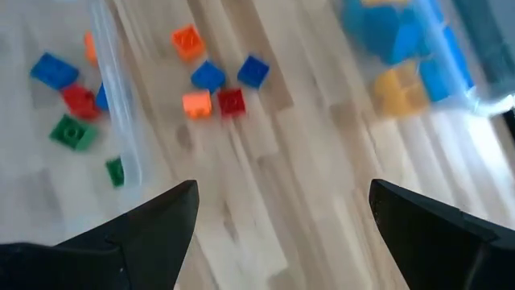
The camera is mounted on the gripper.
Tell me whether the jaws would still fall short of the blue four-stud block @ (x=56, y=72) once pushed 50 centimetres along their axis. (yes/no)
No
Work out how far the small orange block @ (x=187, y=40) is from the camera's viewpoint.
32.8 centimetres
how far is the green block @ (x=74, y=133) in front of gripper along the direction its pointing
18.3 centimetres
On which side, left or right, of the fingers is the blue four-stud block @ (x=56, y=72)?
Left
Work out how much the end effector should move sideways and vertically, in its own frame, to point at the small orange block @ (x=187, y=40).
Left 10.5 centimetres, then up 6.5 centimetres
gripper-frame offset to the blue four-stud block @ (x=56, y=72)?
Left 24.6 centimetres, then up 3.0 centimetres, then forward 21.0 centimetres
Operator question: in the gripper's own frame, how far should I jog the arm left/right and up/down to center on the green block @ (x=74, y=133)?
Left 22.3 centimetres, then down 3.3 centimetres
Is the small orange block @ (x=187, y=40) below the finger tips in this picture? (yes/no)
No
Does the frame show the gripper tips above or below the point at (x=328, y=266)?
Above
